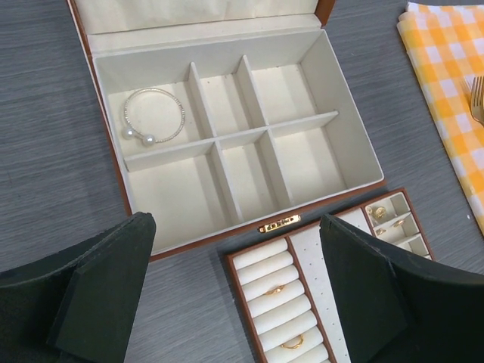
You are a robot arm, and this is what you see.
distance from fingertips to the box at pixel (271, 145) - 148 millimeters.
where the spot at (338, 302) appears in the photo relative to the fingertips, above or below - Below.
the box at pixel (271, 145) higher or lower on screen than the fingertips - Higher.
